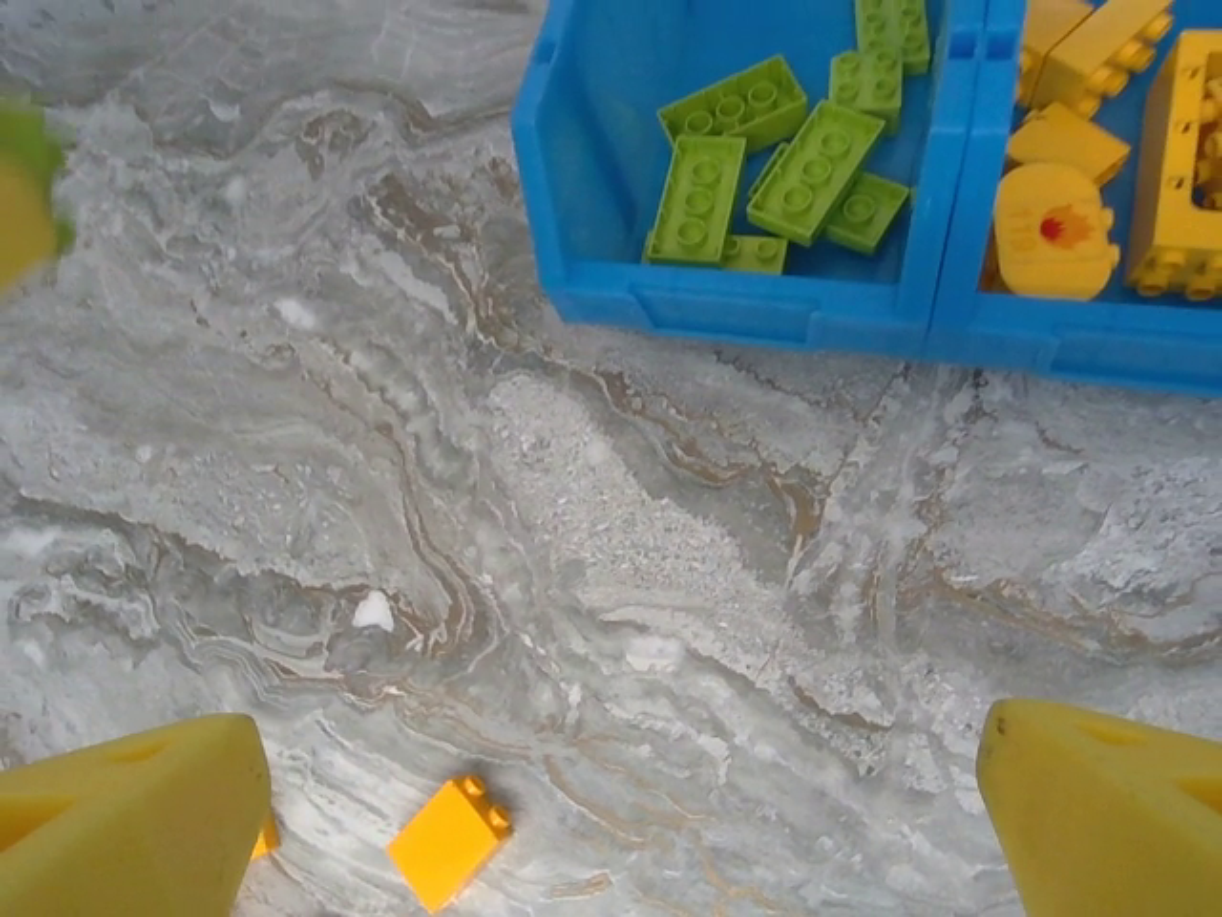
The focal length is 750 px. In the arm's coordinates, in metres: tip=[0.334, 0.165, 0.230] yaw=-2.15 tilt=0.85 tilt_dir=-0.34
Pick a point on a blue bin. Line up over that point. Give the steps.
Blue bin: pixel (613, 58)
Going straight down, the gripper lands at: (770, 743)
Error right in the image ≈ -0.033 m
Error up in the image ≈ 0.273 m
Image right, in the arm's axes = (cos(yaw), sin(yaw)) = (cos(-2.15), sin(-2.15)) = (-0.547, -0.837)
Image up, in the arm's axes = (-sin(yaw), cos(yaw)) = (0.837, -0.547)
Move = error right × image right + error up × image up = -0.033 × (-0.547, -0.837) + 0.273 × (0.837, -0.547) = (0.247, -0.122) m
New position = tip + move = (0.334, 0.165) + (0.247, -0.122) = (0.581, 0.043) m
Distance to move = √(0.247² + (-0.122)²) = 0.275 m
Lined up already (within 0.02 m)? 0.275 ≥ 0.02, so no
